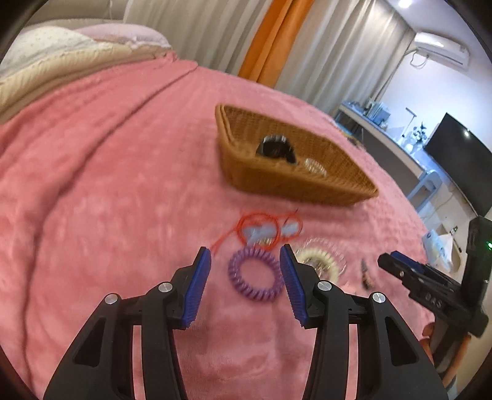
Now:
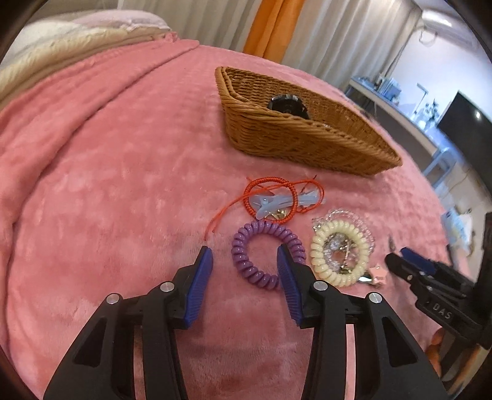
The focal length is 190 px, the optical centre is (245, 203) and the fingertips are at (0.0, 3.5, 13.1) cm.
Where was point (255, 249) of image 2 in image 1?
[246, 269]
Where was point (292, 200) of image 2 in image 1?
[276, 231]
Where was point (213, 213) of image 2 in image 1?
[213, 240]
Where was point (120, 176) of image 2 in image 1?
[135, 206]
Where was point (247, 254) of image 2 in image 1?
[240, 273]
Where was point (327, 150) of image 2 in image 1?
[308, 188]
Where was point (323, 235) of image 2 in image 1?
[301, 259]
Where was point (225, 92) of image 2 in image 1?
[224, 137]
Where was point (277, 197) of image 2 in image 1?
[264, 228]
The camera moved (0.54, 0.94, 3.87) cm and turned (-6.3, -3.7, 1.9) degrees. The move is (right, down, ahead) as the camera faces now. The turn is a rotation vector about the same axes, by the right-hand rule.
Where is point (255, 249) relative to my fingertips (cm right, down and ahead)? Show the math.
Same point in image 1: (246, 269)
Lens distortion: small
With the camera's turn undone = (246, 269) rotated by (6.3, 3.7, -1.9) degrees = (260, 246)
Disparity in x = 260 − 255 = 5 px, too small to triangulate
Depth ≈ 12.8 cm
Right of the camera = (x − centre x) × depth / focal length = (255 − 245) × 12.8 / 190 = 0.7 cm
Down from the camera = (y − centre y) × depth / focal length = (249 − 203) × 12.8 / 190 = 3.1 cm
Offset = (right, down, depth) − fingertips = (0.7, 3.1, 12.8) − (0.0, 3.5, 13.1) = (0.7, -0.4, -0.3) cm
Between the fingers? yes
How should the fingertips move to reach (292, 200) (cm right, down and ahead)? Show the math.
Same point in image 1: (276, 231)
Lens distortion: small
With the camera's turn undone = (276, 231) rotated by (6.3, 3.7, -1.9) degrees = (289, 209)
Disparity in y = 209 − 200 = 9 px, too small to triangulate
Depth ≈ 15.8 cm
Right of the camera = (x − centre x) × depth / focal length = (292 − 245) × 15.8 / 190 = 3.9 cm
Down from the camera = (y − centre y) × depth / focal length = (200 − 203) × 15.8 / 190 = -0.2 cm
Offset = (right, down, depth) − fingertips = (3.9, -0.2, 15.8) − (0.0, 3.5, 13.1) = (3.9, -3.7, 2.7) cm
Between the fingers? no
